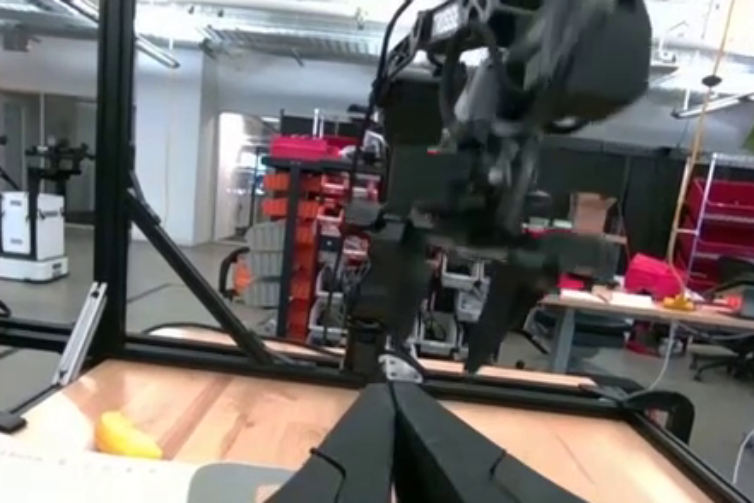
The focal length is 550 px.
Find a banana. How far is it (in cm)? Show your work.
Location: (120, 438)
Edge pixels: (94, 430), (150, 436)
Size in pixels = √((150 - 94)² + (436 - 430)²) = 56 px
Real size ≈ 5.3 cm
Distance = focal length × real size / size in pixels = 550 × 5.3 / 56 = 52.1 cm
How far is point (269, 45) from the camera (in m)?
4.58
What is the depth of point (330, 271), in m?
2.48
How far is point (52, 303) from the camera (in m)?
3.25
